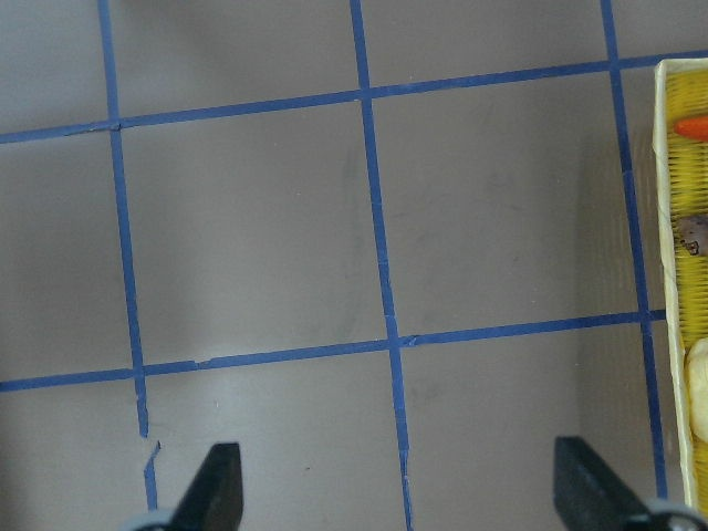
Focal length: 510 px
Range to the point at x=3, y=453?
48.5 centimeters.
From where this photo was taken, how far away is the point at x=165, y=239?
48.6 centimeters.
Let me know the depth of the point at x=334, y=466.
47.8 centimeters.
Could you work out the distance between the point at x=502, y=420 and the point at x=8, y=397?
46.7 centimeters.
